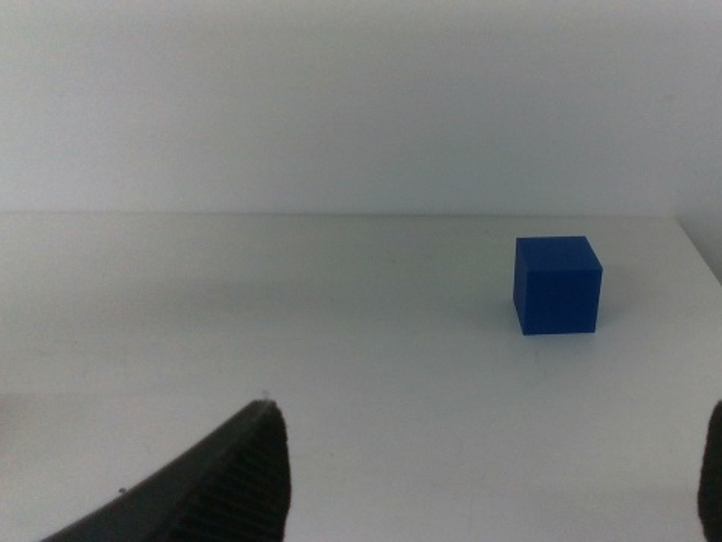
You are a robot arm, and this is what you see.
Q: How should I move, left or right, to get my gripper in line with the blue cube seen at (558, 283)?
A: Right, no doubt.
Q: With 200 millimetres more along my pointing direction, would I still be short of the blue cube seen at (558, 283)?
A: Yep
